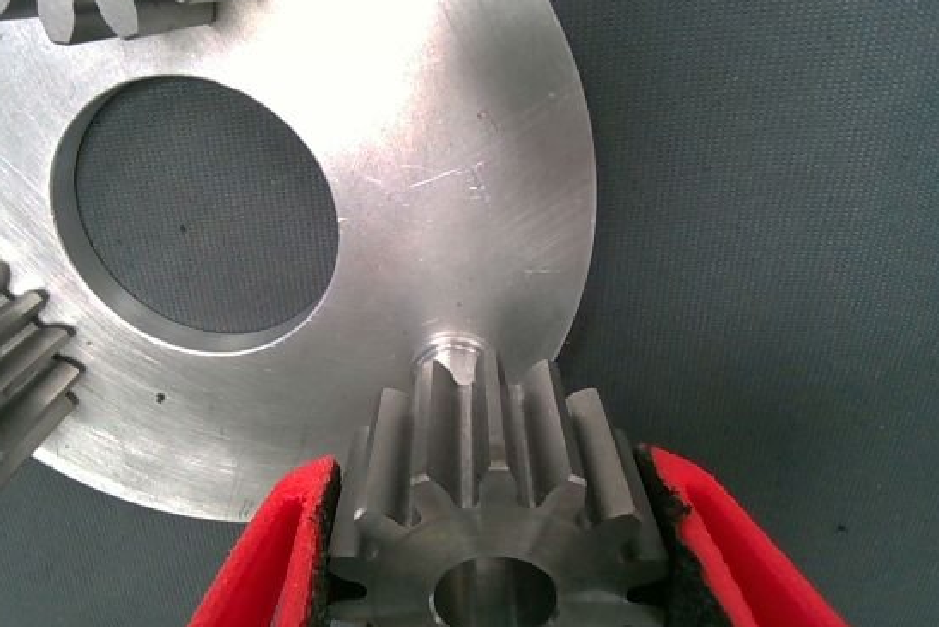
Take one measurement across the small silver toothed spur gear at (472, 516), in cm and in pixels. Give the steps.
Real size ≈ 4.0 cm
Endpoints: (341, 490), (664, 555)
Size in the image = √((664 − 341)² + (555 − 490)²) = 329 px
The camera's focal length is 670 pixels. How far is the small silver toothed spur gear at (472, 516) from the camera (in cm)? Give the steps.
Depth = focal length × real size ÷ size in the image = 670 × 4.0 ÷ 329 = 8.1 cm
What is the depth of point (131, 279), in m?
0.127
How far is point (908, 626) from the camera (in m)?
0.157
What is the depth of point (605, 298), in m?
0.123
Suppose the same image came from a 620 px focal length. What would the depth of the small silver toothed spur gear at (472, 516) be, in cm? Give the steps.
Depth = focal length × real size ÷ size in the image = 620 × 4.0 ÷ 329 = 7.5 cm
